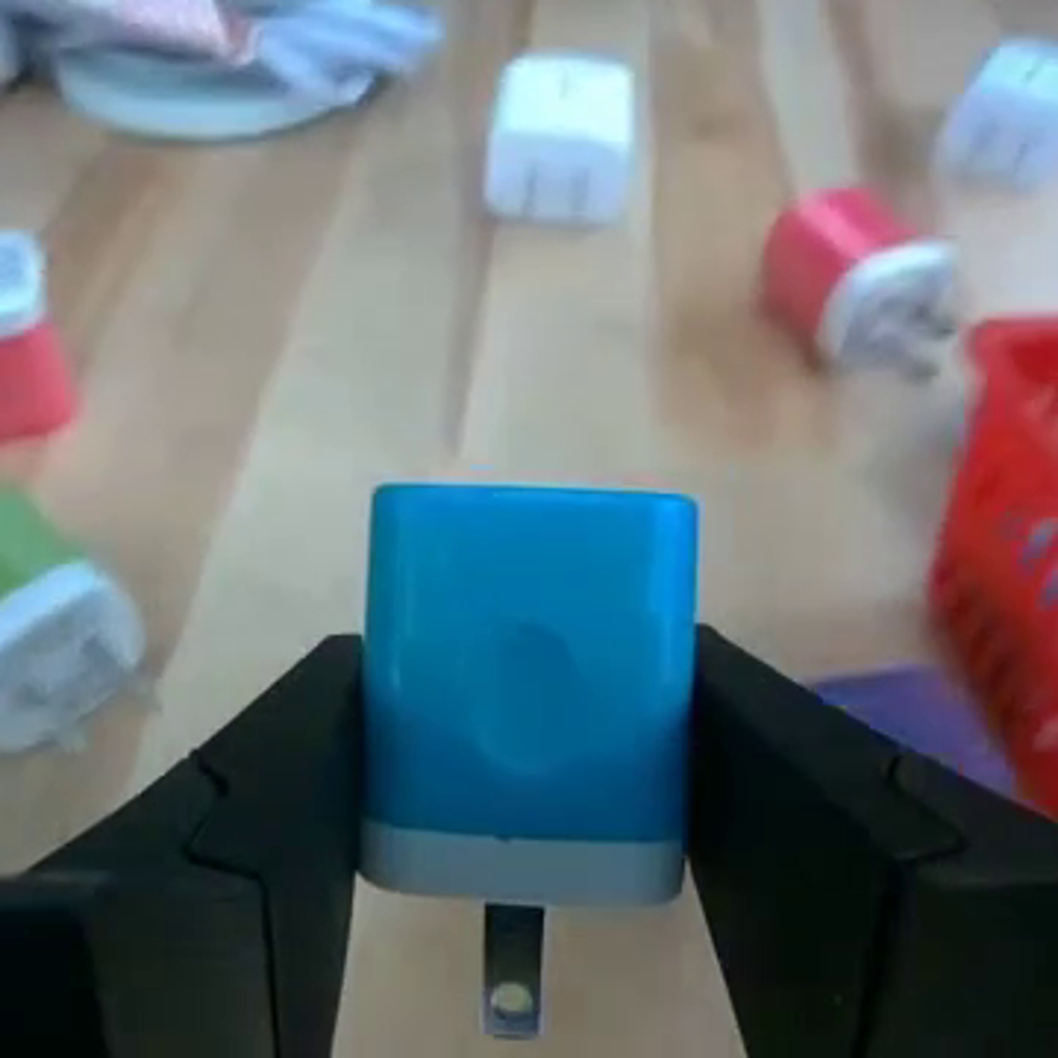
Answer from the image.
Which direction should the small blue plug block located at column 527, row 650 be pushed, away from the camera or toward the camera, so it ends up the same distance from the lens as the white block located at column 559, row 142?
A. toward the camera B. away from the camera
B
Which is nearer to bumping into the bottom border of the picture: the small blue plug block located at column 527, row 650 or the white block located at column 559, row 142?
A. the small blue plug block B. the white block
A
